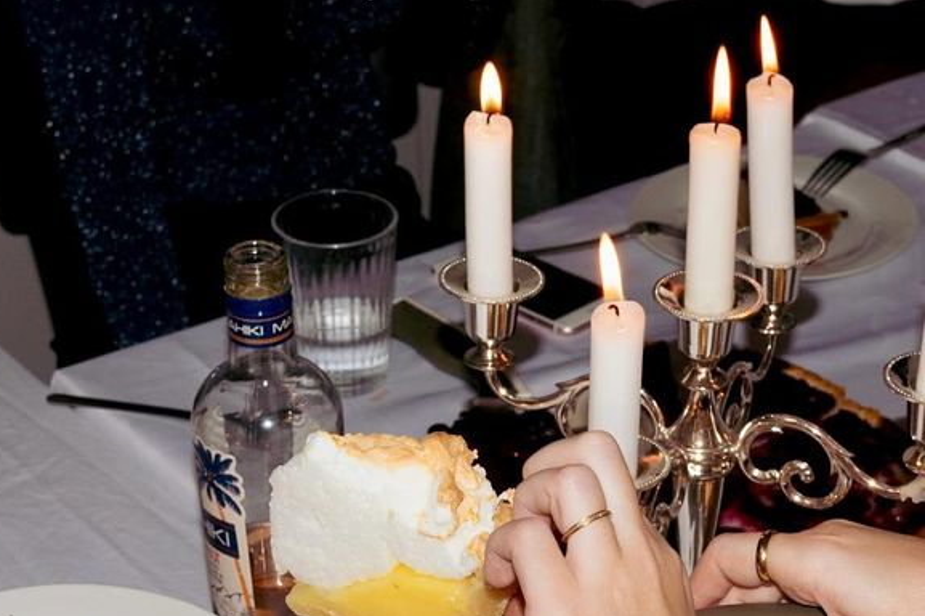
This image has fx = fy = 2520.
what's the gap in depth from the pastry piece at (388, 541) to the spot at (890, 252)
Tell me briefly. I'd say 490 mm.
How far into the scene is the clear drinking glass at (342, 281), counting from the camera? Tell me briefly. 1404 mm, roughly.
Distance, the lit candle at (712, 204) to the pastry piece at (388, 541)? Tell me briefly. It comes to 186 mm.
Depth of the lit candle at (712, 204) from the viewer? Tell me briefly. Roughly 988 mm.
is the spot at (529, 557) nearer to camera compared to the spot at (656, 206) yes
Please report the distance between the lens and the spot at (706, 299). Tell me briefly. Roughly 1004 mm from the viewpoint.
